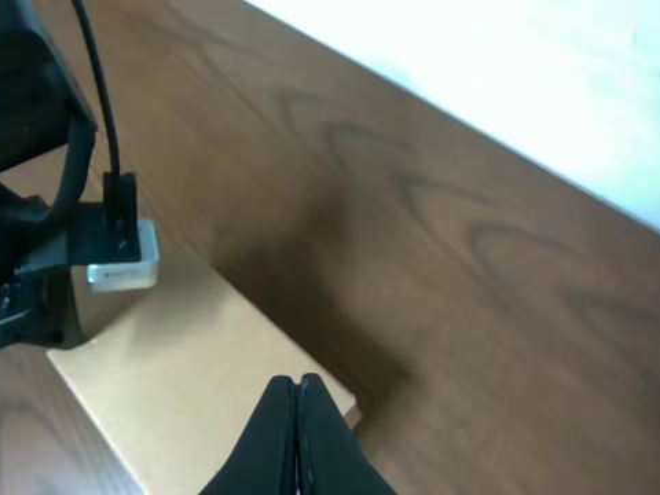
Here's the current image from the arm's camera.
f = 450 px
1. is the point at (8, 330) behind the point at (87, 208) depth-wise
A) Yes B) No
B) No
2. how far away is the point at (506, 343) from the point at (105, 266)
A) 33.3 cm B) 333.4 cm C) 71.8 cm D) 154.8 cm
A) 33.3 cm
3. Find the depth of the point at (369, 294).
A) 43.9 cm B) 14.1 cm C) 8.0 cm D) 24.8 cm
A) 43.9 cm
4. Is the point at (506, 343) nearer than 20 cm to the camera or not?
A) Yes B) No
B) No
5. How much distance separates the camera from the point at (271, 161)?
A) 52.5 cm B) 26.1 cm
A) 52.5 cm
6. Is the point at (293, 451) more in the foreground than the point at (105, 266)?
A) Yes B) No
A) Yes
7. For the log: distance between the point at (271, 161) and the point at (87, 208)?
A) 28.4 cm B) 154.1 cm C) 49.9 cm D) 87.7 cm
A) 28.4 cm
